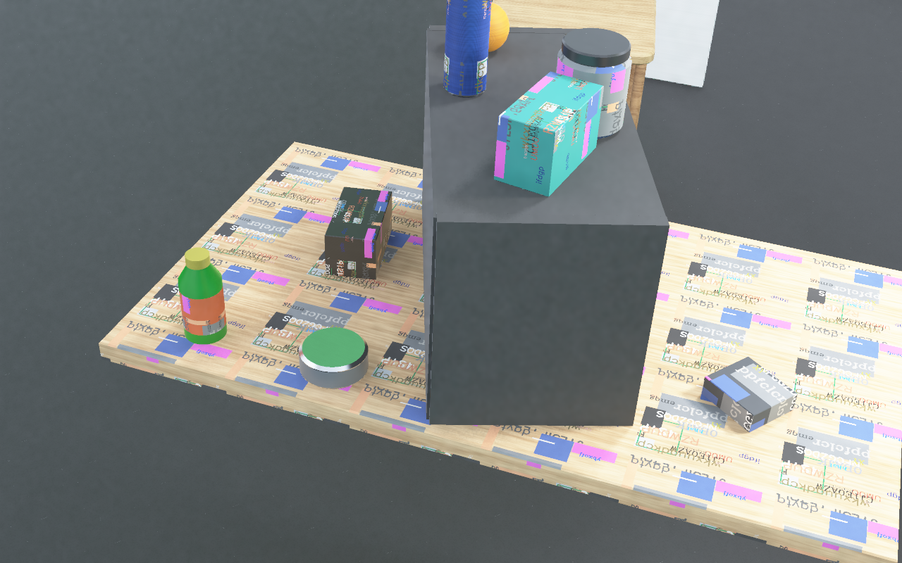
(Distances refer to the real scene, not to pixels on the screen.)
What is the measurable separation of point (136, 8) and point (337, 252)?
2.848m

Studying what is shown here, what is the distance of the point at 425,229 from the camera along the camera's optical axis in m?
1.466

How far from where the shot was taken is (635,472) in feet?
4.199

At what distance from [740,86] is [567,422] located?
265.3cm

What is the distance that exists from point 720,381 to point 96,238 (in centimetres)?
195.1

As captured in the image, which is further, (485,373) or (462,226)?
(485,373)

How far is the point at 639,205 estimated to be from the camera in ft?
3.948

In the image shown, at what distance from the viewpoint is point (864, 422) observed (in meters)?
1.363

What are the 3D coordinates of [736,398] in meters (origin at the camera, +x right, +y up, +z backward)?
(0.340, -0.140, -1.346)

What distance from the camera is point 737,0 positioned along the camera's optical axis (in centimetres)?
433.4

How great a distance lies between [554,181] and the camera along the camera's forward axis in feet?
3.969

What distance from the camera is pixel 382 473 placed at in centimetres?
224.5

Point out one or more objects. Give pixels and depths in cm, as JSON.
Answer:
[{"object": "box", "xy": [748, 393], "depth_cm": 135.4}]

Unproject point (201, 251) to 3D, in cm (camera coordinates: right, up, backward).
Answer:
(-30.6, 3.7, -138.7)

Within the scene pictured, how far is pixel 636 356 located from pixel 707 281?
0.354 meters

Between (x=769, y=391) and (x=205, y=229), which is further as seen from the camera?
(x=205, y=229)

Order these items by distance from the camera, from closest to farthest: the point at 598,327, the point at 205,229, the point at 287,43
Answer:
1. the point at 598,327
2. the point at 205,229
3. the point at 287,43

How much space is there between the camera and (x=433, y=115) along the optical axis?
135.1 centimetres
